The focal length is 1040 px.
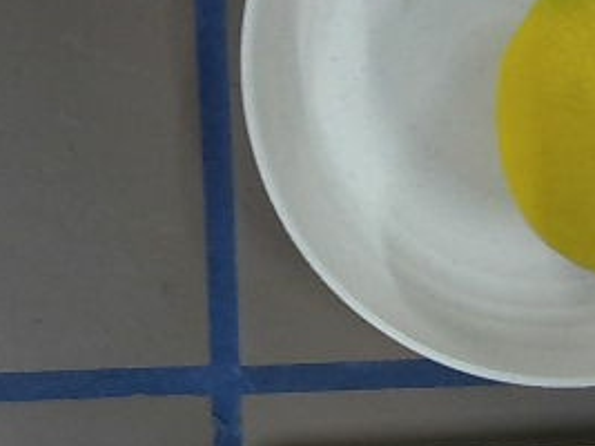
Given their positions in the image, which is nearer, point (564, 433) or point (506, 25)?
point (506, 25)

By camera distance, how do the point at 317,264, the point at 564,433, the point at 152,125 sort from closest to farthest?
the point at 317,264 < the point at 152,125 < the point at 564,433

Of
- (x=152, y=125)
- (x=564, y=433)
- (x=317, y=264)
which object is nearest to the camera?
(x=317, y=264)

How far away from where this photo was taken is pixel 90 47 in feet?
1.066

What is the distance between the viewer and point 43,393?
0.345 meters

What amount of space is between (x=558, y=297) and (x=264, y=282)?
9.5cm

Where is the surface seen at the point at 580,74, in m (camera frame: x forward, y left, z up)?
(0.269, -0.073, 0.038)

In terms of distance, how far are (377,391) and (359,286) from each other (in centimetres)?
4.7

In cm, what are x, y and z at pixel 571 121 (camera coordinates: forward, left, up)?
(27.1, -7.1, 2.6)

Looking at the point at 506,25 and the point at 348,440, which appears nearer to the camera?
the point at 506,25

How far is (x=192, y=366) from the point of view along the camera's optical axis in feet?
1.129

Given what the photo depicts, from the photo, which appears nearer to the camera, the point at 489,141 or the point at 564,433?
the point at 489,141

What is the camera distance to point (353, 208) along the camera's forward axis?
1.075ft

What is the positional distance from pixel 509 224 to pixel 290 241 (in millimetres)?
70

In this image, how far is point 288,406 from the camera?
0.347 m

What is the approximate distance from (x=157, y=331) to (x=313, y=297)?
0.172 feet

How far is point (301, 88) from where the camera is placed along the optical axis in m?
0.320

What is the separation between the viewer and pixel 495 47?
0.324 meters

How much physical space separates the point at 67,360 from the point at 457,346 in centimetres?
12.7

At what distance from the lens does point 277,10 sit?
306mm

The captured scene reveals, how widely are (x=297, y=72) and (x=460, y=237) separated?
75 mm

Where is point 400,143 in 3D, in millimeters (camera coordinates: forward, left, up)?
(329, -32, 25)

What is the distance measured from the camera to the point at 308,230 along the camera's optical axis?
313 mm
